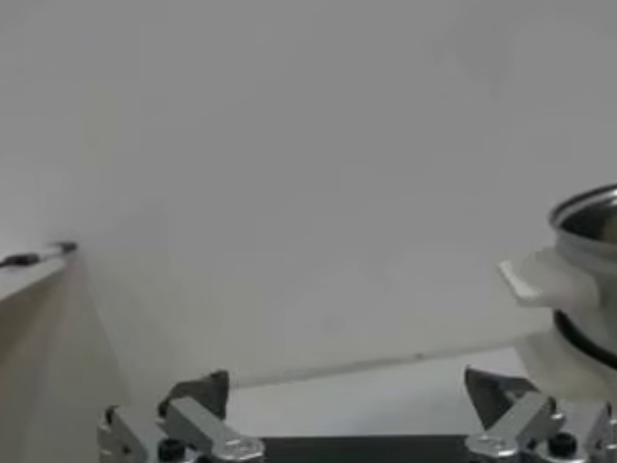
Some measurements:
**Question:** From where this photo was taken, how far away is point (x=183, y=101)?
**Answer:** around 69.8 centimetres

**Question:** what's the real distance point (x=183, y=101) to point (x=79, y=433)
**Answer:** around 46.3 centimetres

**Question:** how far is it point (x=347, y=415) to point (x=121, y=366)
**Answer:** around 31.7 centimetres

